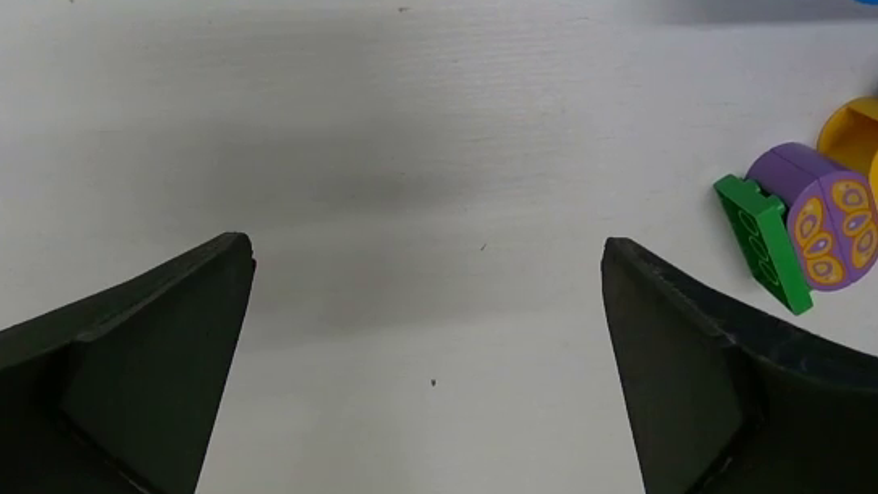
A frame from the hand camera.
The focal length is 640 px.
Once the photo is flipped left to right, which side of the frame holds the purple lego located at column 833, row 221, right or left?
Left
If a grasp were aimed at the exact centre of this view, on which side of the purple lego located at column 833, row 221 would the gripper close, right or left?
Left
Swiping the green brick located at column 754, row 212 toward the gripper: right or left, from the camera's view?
Left
